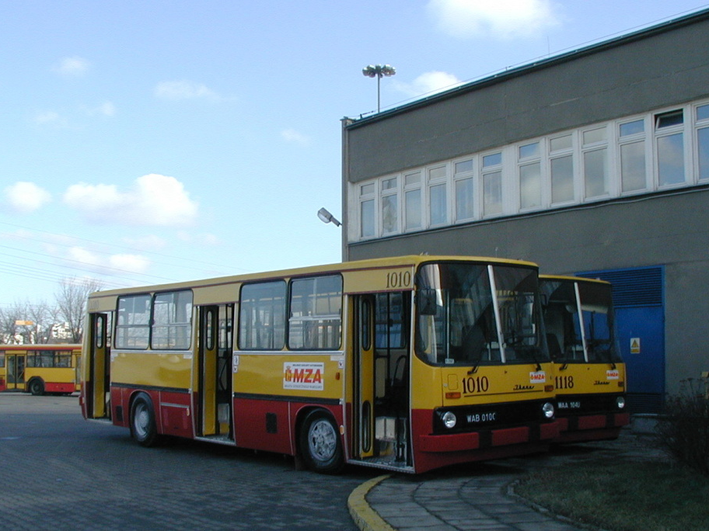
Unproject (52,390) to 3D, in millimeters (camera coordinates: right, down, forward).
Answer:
(-14642, 6087, 42023)

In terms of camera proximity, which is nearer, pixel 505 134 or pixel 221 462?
pixel 221 462

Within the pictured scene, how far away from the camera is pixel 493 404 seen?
10708 mm

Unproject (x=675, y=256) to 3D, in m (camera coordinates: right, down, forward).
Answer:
(6.27, -0.17, 16.94)

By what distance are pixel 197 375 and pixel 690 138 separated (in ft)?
34.1

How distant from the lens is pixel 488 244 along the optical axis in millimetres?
21056

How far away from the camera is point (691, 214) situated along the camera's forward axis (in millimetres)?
16736

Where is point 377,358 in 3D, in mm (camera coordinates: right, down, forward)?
(305, 1236, 11548)

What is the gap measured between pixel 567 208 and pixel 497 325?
902 cm

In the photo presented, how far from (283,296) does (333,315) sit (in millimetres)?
1312

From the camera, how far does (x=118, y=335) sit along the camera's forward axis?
17284 millimetres

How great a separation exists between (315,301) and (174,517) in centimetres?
416

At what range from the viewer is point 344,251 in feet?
83.3

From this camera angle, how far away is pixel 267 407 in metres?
12.9

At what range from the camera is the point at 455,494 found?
9495 millimetres

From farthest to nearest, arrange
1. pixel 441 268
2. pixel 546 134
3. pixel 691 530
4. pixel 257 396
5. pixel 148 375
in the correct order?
pixel 546 134 → pixel 148 375 → pixel 257 396 → pixel 441 268 → pixel 691 530

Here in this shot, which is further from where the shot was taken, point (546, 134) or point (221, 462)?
point (546, 134)

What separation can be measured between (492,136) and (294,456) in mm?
11142

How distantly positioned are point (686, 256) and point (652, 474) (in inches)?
325

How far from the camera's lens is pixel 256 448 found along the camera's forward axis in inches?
514

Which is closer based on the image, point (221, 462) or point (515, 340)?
point (515, 340)

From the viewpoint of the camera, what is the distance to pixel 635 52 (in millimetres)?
17891

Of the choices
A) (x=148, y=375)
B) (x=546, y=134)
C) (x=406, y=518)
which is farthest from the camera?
(x=546, y=134)
